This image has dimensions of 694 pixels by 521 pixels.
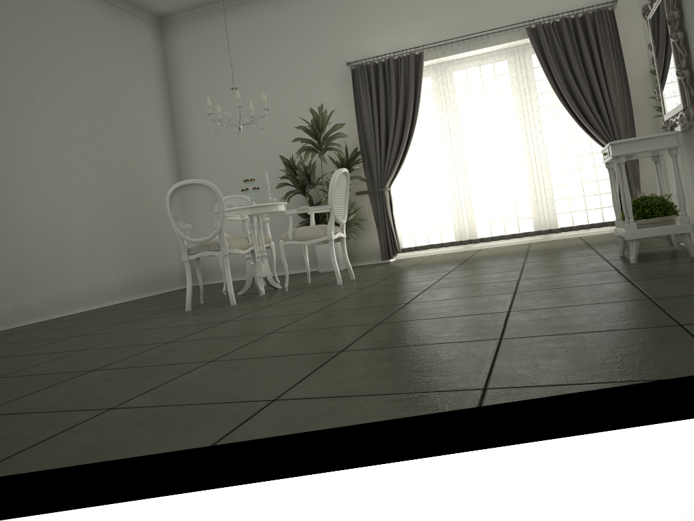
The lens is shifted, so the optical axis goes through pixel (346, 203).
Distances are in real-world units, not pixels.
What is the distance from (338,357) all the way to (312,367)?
14 cm

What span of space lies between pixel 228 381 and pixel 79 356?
154cm

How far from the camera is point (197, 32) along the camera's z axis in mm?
8781

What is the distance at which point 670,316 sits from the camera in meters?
2.14

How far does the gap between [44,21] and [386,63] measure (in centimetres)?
404

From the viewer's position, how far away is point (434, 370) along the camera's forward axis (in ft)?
6.05

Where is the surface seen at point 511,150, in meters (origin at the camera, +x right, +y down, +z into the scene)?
(2.02, -0.65, 7.37)

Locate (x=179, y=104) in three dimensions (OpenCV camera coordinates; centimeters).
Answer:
(-248, -148, 887)

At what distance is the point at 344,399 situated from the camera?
1.67m

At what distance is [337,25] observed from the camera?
8.10 m

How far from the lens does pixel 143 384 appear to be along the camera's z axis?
2247 millimetres

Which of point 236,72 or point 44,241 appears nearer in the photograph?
point 44,241

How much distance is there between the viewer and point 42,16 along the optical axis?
6760mm

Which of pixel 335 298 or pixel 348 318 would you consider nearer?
pixel 348 318

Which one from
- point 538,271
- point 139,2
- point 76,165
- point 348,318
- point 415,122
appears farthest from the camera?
point 139,2

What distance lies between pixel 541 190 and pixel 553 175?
0.74 feet

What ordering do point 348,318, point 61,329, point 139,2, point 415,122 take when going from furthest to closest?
point 139,2, point 415,122, point 61,329, point 348,318

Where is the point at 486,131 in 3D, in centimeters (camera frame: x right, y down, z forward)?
(175, -91, 747)

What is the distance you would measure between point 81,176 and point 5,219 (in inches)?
47.3

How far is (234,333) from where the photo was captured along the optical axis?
326 cm

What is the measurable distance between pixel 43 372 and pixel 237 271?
18.7 feet

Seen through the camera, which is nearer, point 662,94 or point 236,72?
point 662,94

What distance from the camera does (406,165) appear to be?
25.3 feet
